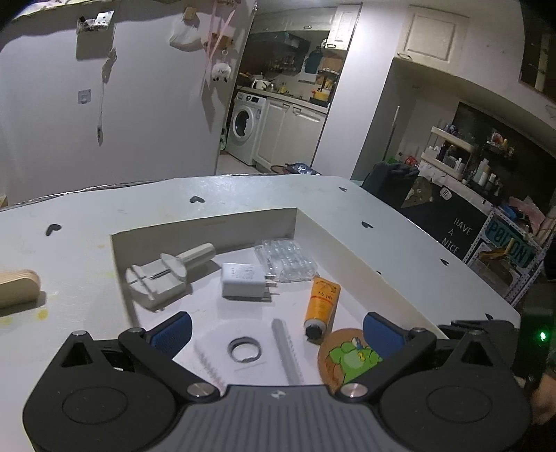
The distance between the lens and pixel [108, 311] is 22 cm.
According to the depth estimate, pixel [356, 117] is 168 cm from the camera.
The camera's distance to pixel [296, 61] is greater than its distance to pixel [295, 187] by 190 cm.
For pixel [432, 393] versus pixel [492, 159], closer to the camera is pixel [432, 393].
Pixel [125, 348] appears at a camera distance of 8 cm.
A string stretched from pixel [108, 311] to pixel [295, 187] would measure 49 cm.
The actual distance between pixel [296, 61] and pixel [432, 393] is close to 340 cm.
